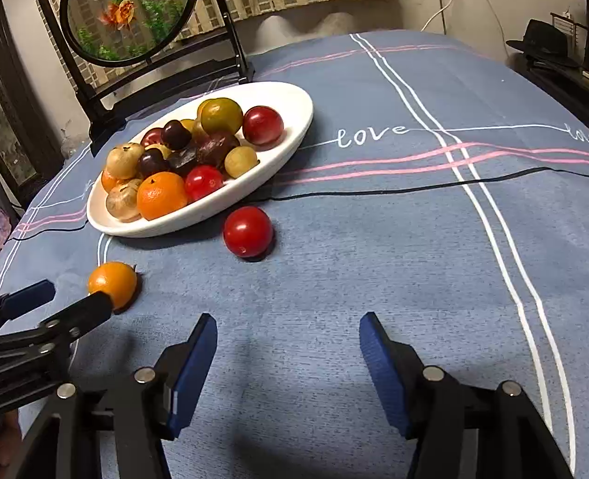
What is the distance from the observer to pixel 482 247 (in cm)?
14.2

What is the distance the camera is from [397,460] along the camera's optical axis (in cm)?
8.7

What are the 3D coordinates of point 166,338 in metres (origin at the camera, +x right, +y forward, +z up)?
(-0.078, 0.155, -0.060)

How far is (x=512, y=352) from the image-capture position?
0.10m

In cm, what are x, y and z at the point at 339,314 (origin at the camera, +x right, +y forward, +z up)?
(2.3, 14.1, -3.8)

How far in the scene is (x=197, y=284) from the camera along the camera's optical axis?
177 mm

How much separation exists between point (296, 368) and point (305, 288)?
0.149 ft

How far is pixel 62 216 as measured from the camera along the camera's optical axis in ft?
1.03

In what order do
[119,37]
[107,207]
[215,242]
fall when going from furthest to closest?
[119,37]
[107,207]
[215,242]

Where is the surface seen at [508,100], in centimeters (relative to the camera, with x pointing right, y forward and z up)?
(24.2, 22.6, 15.9)

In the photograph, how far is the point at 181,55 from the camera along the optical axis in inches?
16.38

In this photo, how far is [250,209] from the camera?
0.577ft

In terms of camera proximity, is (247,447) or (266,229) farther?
(266,229)

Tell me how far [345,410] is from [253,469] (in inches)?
1.98

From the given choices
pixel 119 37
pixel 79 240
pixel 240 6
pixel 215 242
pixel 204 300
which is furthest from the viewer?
pixel 240 6

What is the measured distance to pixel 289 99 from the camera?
0.28m

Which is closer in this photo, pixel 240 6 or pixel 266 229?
pixel 266 229

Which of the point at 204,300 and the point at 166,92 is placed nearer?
the point at 204,300

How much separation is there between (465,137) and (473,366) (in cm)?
18.2

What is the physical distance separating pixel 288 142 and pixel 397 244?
10.5cm

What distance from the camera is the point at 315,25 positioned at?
2.830 ft

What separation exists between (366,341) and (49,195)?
579 mm

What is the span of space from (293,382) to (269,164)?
13.8 centimetres
